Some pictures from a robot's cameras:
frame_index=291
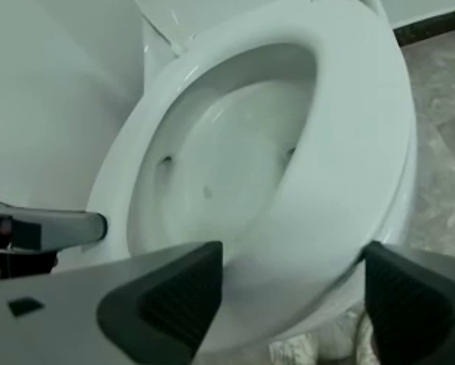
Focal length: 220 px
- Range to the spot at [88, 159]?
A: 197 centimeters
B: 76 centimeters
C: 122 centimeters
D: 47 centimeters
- B
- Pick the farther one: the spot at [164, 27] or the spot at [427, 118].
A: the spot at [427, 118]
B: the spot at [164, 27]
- A
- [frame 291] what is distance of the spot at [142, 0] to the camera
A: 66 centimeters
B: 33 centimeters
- B
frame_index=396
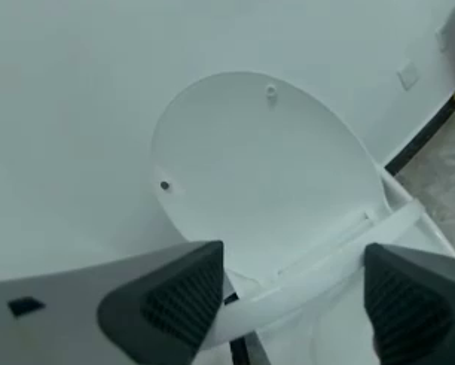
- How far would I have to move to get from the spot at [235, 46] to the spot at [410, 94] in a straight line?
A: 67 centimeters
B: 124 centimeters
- A
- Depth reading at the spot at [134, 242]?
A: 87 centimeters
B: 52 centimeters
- A
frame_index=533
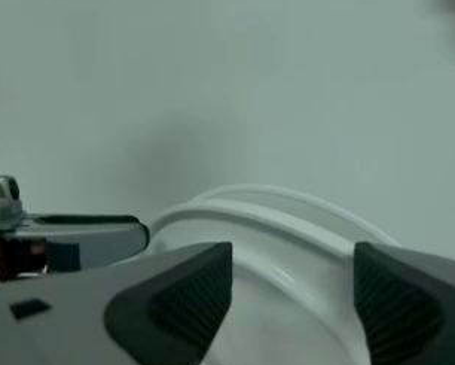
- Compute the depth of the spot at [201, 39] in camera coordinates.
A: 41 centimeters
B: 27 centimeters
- A
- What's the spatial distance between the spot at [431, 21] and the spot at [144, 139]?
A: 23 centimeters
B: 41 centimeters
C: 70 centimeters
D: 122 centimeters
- C
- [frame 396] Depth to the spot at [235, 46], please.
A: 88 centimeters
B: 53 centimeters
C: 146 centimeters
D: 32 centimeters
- B
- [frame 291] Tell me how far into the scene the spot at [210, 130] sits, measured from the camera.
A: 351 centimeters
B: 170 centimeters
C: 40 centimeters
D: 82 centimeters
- C
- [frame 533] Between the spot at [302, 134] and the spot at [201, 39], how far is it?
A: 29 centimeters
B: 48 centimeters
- A
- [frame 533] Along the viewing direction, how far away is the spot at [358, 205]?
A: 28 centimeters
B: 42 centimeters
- B
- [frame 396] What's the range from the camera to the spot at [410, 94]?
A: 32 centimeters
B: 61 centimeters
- B
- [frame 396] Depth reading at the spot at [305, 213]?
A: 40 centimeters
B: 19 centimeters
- A
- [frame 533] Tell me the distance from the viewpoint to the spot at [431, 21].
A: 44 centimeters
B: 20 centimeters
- B
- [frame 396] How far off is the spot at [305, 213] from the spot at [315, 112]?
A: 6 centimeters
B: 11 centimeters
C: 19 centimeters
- C
